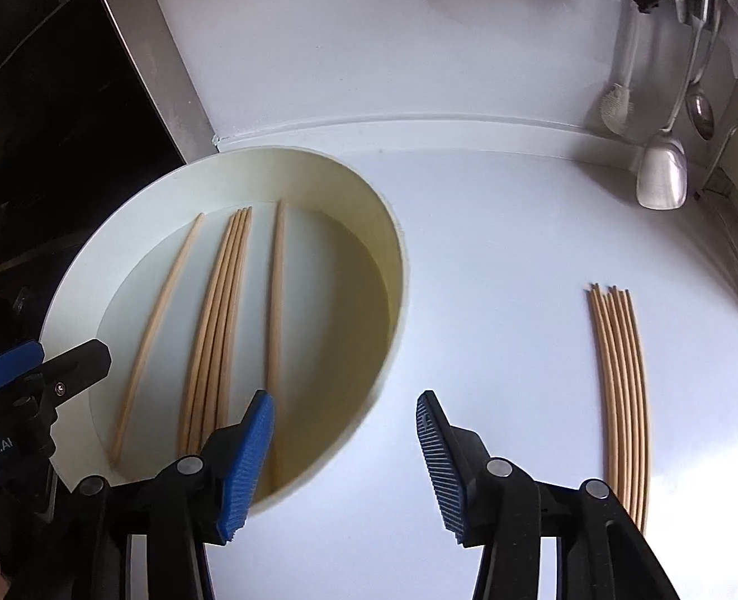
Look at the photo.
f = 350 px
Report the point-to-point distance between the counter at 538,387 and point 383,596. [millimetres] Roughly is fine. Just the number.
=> 168
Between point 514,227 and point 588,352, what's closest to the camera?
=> point 588,352
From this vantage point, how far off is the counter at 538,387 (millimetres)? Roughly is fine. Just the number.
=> 210
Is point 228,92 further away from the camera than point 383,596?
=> Yes.
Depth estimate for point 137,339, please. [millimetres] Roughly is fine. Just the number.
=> 230
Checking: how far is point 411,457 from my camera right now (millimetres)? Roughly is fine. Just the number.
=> 195
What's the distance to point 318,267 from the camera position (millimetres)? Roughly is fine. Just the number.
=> 249
